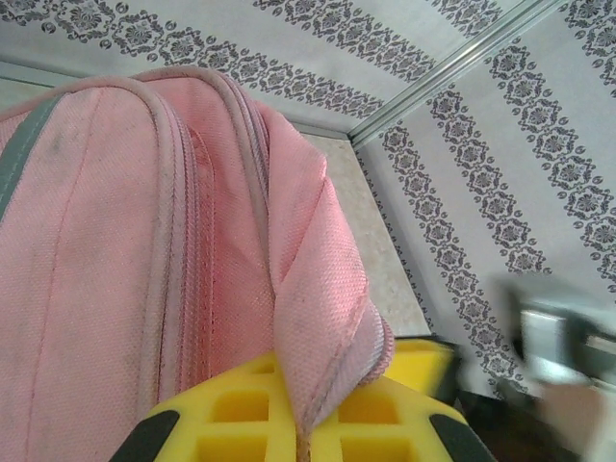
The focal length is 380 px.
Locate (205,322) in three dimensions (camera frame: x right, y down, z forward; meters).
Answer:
(-0.030, 0.028, 0.118)

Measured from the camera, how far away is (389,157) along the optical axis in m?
0.90

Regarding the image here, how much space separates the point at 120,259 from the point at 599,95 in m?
0.80

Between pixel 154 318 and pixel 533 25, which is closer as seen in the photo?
pixel 154 318

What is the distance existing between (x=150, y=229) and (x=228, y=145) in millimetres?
39

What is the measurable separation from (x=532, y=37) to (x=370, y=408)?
2.763 feet

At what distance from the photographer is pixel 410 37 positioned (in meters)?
0.66

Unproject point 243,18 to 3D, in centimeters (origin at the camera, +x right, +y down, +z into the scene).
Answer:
(-7.8, -28.6, 49.8)

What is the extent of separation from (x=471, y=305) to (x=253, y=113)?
79.0 centimetres

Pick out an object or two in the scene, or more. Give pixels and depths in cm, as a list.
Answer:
- backpack [115,250]: 12.7 cm

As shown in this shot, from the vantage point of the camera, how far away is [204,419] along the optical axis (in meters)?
0.06

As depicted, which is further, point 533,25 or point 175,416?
point 533,25

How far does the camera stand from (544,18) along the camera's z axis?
2.219 ft

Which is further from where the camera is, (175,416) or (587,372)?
(587,372)

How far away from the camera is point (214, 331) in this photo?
118 millimetres

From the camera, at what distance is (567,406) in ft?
0.52

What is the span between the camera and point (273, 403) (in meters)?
0.07

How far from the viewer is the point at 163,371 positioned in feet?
0.35
